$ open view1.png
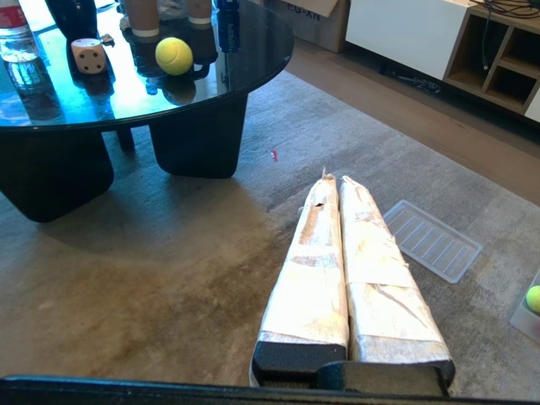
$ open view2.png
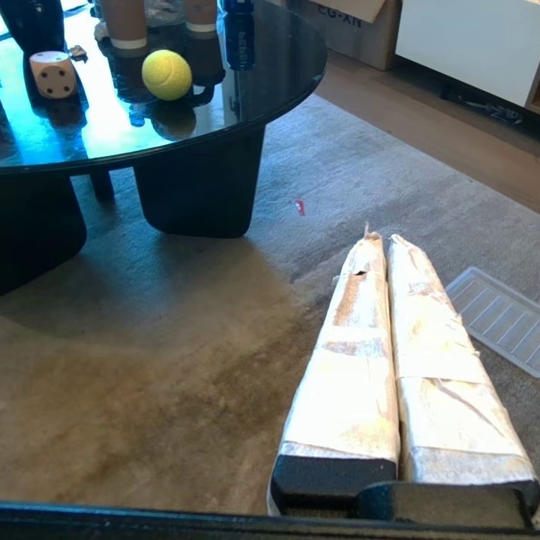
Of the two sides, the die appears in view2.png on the left.
